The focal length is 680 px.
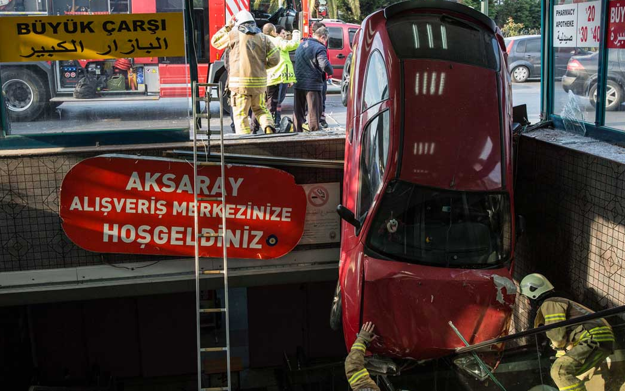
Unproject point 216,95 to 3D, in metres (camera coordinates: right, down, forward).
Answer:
(-1.64, -1.70, 11.60)

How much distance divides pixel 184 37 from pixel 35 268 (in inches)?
138

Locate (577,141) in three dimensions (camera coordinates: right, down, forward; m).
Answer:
(3.28, -0.67, 8.43)

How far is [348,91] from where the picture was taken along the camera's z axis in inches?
347

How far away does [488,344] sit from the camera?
6348 mm

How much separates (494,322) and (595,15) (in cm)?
422

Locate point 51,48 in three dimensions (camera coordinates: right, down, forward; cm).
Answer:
(-323, -181, 837)

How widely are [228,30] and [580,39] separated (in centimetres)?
494

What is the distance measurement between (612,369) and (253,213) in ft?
15.6

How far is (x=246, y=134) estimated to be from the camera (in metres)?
9.48

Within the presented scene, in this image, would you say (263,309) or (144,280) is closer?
(144,280)

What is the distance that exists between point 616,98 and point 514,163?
4.99 ft

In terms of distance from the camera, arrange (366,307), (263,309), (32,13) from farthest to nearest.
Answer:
(263,309), (32,13), (366,307)

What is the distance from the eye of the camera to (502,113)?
23.8 ft

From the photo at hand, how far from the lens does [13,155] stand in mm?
8293

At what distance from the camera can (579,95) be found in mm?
9034

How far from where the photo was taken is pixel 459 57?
7.30m

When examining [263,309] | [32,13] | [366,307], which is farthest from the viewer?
[263,309]

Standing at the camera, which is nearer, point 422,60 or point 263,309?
point 422,60

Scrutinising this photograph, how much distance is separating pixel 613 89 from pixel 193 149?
17.1ft

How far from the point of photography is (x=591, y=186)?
7499mm

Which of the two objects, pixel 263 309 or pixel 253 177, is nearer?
pixel 253 177

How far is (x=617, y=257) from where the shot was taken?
7003 mm
